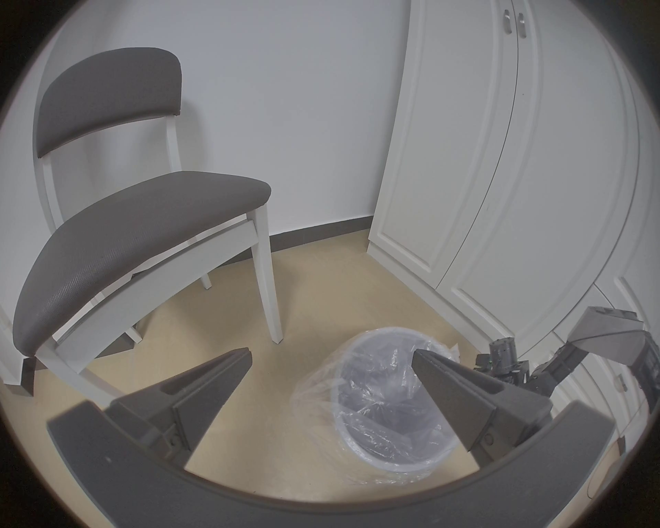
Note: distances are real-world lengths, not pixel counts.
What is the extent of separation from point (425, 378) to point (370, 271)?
2.479ft

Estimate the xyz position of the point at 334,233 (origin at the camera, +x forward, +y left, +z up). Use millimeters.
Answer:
(1002, -27, 180)

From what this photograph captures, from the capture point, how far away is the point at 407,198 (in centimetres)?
62.0

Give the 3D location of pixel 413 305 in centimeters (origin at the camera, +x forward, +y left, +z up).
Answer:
(67.2, -33.5, -16.4)

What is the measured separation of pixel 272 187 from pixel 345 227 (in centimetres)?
49.0

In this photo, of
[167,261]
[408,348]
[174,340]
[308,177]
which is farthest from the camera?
[308,177]

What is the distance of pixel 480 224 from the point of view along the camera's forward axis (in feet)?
1.40

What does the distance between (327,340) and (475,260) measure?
0.53m

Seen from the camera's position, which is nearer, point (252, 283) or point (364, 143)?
point (252, 283)

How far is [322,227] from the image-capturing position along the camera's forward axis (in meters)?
0.93

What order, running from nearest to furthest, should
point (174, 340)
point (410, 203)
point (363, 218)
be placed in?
point (174, 340), point (410, 203), point (363, 218)

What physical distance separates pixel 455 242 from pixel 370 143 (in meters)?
0.63

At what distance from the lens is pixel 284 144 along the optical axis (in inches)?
22.86

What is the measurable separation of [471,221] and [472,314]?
316 mm

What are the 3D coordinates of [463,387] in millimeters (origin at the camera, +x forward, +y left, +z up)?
(49, -50, -46)

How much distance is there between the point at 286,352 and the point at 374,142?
992 millimetres

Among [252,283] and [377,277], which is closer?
[252,283]

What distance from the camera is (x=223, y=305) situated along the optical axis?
0.57 meters

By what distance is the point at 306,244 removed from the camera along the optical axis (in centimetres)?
92.0

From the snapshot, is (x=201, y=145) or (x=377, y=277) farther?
(x=377, y=277)

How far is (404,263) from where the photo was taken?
0.72 m

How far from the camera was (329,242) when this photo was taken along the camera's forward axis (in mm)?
968

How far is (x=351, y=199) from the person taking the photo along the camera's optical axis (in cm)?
92.9
